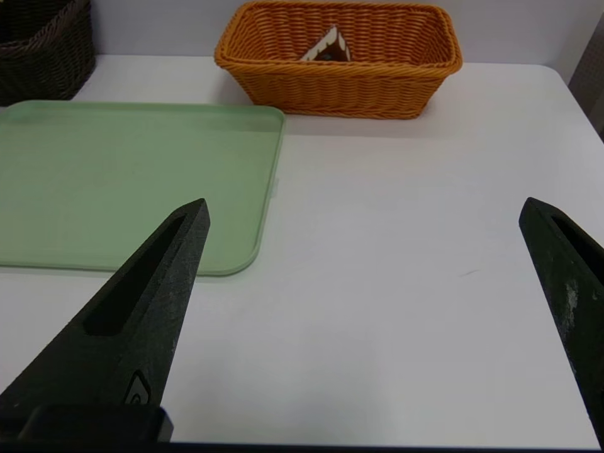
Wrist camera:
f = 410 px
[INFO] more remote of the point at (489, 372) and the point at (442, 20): The point at (442, 20).
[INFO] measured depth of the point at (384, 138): 51 cm.
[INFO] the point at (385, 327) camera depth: 33 cm.
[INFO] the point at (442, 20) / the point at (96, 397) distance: 60 cm.
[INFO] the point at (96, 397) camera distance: 6 cm.
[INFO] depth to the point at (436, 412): 29 cm.
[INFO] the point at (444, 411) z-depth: 29 cm.
